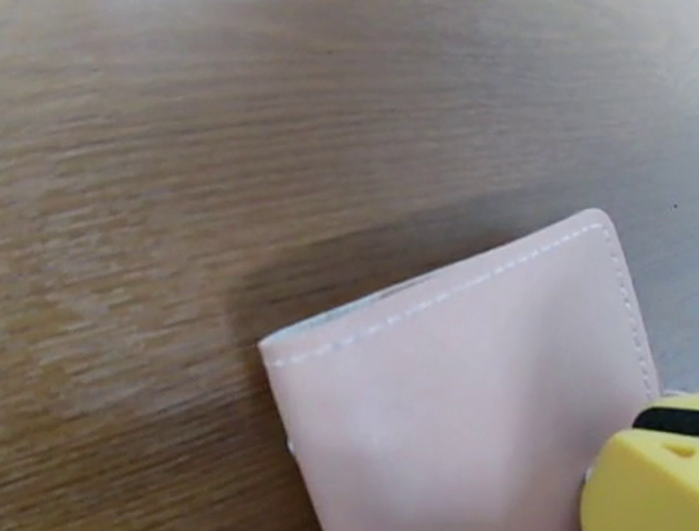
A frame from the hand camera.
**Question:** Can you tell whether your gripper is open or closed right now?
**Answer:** No, too little of the gripper is in view to tell whether it is open or closed.

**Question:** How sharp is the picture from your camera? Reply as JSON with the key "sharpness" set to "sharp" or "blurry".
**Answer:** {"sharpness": "blurry"}

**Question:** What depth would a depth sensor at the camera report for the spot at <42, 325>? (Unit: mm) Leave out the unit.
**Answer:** 77

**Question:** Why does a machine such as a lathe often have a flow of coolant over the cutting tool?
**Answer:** The coolant carries away heat and reduces friction, so the tool lasts longer and cuts more cleanly.

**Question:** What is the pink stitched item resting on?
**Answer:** A brown wood-grain surface

